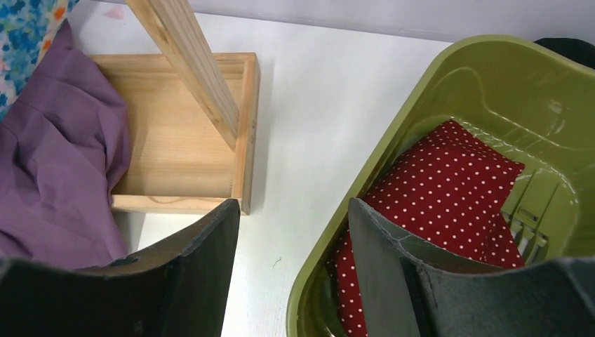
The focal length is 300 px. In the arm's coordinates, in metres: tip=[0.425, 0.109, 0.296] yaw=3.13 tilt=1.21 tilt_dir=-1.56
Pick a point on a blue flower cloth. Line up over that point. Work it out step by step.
Blue flower cloth: at (31, 17)
Where the gripper would land: (305, 246)
Gap right in the image ≈ -0.284 m
Gap up in the image ≈ 0.223 m
Image right, in the arm's axes = (cos(yaw), sin(yaw)) = (cos(3.13), sin(3.13)) = (-1.000, 0.012)
Image up, in the arm's axes = (-sin(yaw), cos(yaw)) = (-0.012, -1.000)
Move = gap right · image right + gap up · image up = -0.284 · (-1.000, 0.012) + 0.223 · (-0.012, -1.000) = (0.281, -0.226) m
Target = tip + move = (0.425, 0.109) + (0.281, -0.226) = (0.706, -0.117) m
Distance to move = √(0.281² + (-0.226)²) = 0.361 m
Lined up before the move (within 0.02 m)? 0.361 ≥ 0.02, so no
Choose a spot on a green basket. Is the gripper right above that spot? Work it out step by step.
Green basket: at (499, 84)
Where the gripper would land: (305, 246)
Gap right in the image ≈ 0.232 m
Gap up in the image ≈ 0.175 m
Image right, in the arm's axes = (cos(yaw), sin(yaw)) = (cos(3.13), sin(3.13)) = (-1.000, 0.012)
Image up, in the arm's axes = (-sin(yaw), cos(yaw)) = (-0.012, -1.000)
Move = gap right · image right + gap up · image up = 0.232 · (-1.000, 0.012) + 0.175 · (-0.012, -1.000) = (-0.234, -0.172) m
Target = tip + move = (0.425, 0.109) + (-0.234, -0.172) = (0.191, -0.063) m
Distance to move = √((-0.234)² + (-0.172)²) = 0.290 m
Lined up (within 0.02 m)? 0.290 ≥ 0.02, so no
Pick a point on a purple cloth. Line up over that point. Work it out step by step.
Purple cloth: at (64, 142)
Where the gripper would land: (305, 246)
Gap right in the image ≈ -0.316 m
Gap up in the image ≈ 0.129 m
Image right, in the arm's axes = (cos(yaw), sin(yaw)) = (cos(3.13), sin(3.13)) = (-1.000, 0.012)
Image up, in the arm's axes = (-sin(yaw), cos(yaw)) = (-0.012, -1.000)
Move = gap right · image right + gap up · image up = -0.316 · (-1.000, 0.012) + 0.129 · (-0.012, -1.000) = (0.314, -0.133) m
Target = tip + move = (0.425, 0.109) + (0.314, -0.133) = (0.739, -0.024) m
Distance to move = √(0.314² + (-0.133)²) = 0.341 m
Lined up before the move (within 0.02 m)? 0.341 ≥ 0.02, so no
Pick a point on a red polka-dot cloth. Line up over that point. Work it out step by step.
Red polka-dot cloth: at (440, 193)
Where the gripper would land: (305, 246)
Gap right in the image ≈ 0.149 m
Gap up in the image ≈ 0.047 m
Image right, in the arm's axes = (cos(yaw), sin(yaw)) = (cos(3.13), sin(3.13)) = (-1.000, 0.012)
Image up, in the arm's axes = (-sin(yaw), cos(yaw)) = (-0.012, -1.000)
Move = gap right · image right + gap up · image up = 0.149 · (-1.000, 0.012) + 0.047 · (-0.012, -1.000) = (-0.150, -0.045) m
Target = tip + move = (0.425, 0.109) + (-0.150, -0.045) = (0.275, 0.064) m
Distance to move = √((-0.150)² + (-0.045)²) = 0.157 m
Lined up before the move (within 0.02 m)? 0.157 ≥ 0.02, so no
